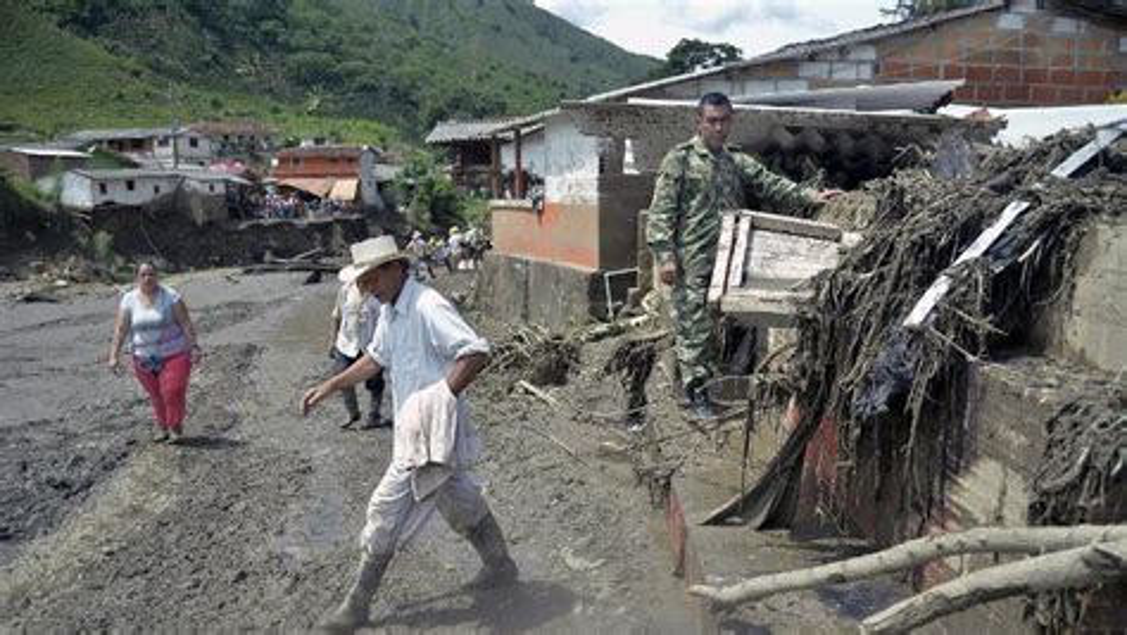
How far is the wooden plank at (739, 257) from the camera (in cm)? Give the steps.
Edge pixels: (746, 215), (734, 288)
Physical size: about 38.8 cm
Size in the image = sqrt((746 - 734)^2 + (288 - 215)^2) = 74 px
Focal length: about 930 px
Distance from the camera = focal length * physical size / size in the image = 930 * 38.8 / 74 = 487.6 cm
